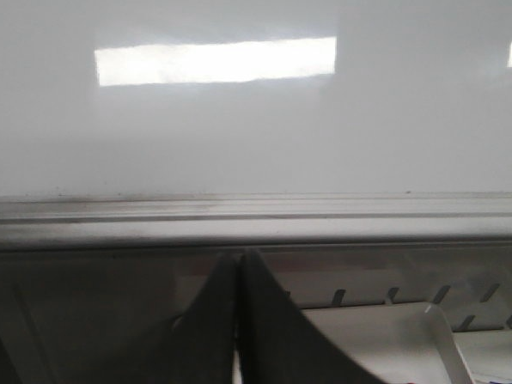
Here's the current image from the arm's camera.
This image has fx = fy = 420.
required lateral move for the small tray near <402, 341>: right
tool tip to the small tray near <402, 341> along axis: 155 millimeters
